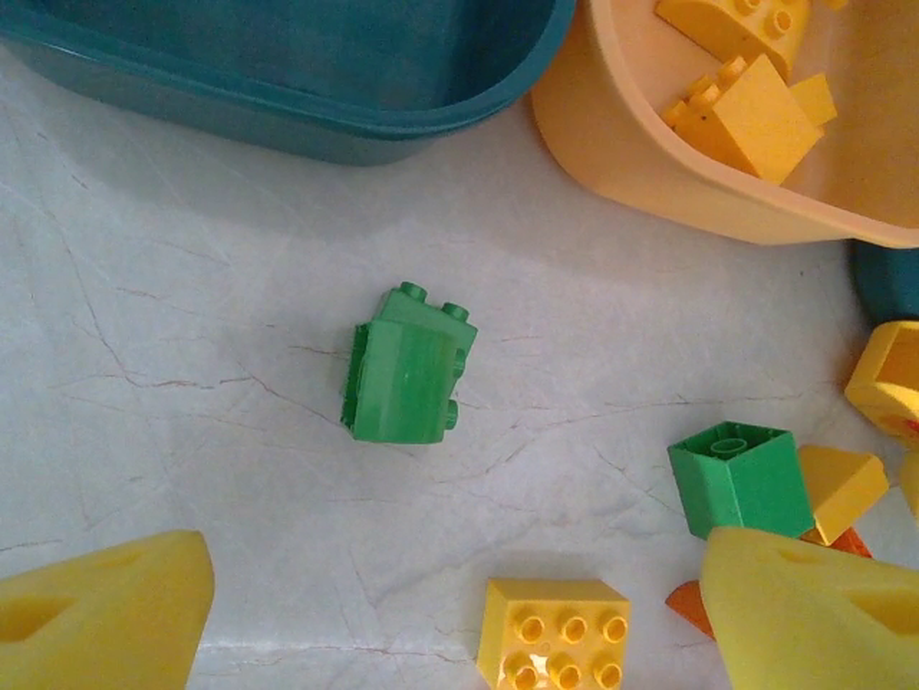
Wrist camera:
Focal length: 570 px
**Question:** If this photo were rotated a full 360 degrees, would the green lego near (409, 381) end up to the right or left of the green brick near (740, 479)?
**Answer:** left

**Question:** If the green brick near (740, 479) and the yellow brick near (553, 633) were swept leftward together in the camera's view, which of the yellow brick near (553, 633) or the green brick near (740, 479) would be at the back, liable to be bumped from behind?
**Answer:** the green brick

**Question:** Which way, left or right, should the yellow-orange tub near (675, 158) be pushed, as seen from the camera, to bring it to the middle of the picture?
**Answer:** left

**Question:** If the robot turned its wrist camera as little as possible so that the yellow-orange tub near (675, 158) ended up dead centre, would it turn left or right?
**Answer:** right

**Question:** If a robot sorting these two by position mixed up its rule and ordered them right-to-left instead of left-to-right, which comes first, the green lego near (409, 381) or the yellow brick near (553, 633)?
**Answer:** the yellow brick

